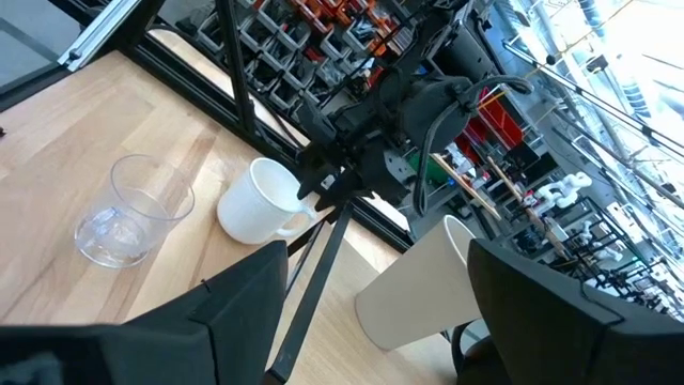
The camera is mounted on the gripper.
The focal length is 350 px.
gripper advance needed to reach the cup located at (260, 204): 11.6 inches.
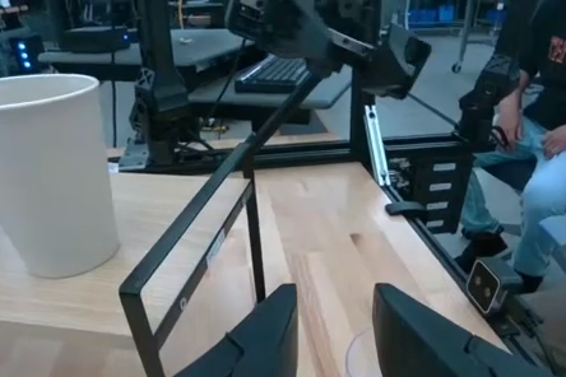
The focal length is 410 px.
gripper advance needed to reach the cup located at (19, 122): 4.1 inches.
